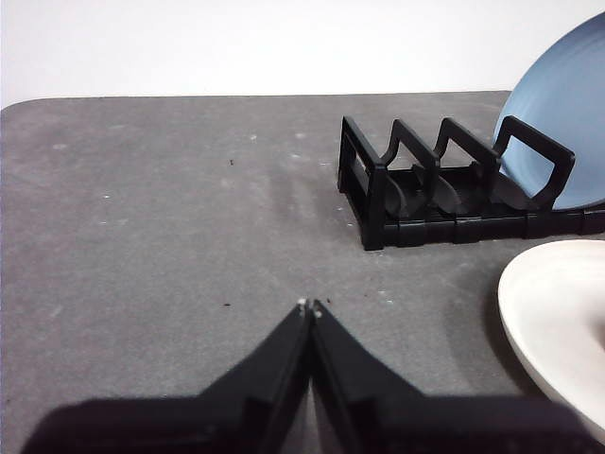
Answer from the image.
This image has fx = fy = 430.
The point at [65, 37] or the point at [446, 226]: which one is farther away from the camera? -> point at [65, 37]
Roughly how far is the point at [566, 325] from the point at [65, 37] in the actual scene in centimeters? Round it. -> 75
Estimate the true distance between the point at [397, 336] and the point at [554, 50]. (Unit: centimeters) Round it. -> 36
